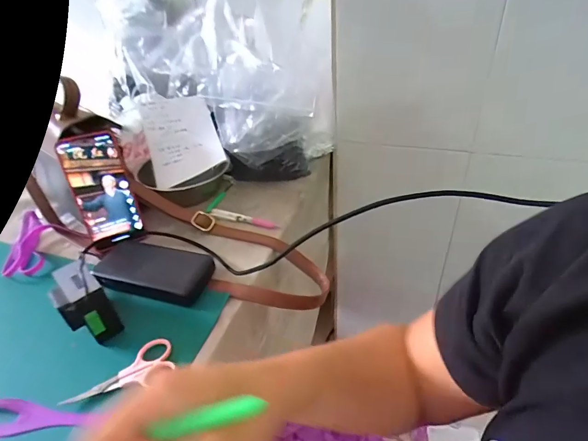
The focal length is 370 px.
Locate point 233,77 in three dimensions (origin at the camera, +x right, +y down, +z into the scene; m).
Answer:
(-0.106, -0.248, 0.639)

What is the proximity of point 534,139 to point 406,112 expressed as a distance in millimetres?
204

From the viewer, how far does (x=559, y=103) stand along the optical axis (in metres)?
0.52

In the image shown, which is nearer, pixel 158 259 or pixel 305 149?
pixel 158 259

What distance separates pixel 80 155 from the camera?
522 millimetres

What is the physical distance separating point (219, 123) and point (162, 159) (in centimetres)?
12.3

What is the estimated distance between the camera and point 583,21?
39.8cm

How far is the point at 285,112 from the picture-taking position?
1.995ft

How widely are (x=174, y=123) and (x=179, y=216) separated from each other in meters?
0.21

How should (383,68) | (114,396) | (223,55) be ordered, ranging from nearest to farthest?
(114,396)
(383,68)
(223,55)

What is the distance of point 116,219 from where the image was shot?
55.9 cm

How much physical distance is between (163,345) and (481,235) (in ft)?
1.47

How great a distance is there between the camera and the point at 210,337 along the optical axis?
1.398 feet

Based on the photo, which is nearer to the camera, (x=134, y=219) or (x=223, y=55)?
(x=134, y=219)

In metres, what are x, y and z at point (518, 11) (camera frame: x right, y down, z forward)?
(0.214, -0.198, 0.350)

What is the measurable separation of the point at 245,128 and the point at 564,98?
0.47 metres

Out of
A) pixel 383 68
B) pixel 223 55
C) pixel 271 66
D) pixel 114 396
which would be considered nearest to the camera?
pixel 114 396

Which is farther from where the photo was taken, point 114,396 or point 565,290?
point 114,396

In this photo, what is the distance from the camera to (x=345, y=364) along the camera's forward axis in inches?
12.59

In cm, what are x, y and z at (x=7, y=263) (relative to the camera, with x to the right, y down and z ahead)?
(-42.7, 6.3, 54.8)

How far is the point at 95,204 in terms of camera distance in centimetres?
54.3

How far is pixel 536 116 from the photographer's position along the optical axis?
53.9 centimetres

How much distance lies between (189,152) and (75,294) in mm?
356
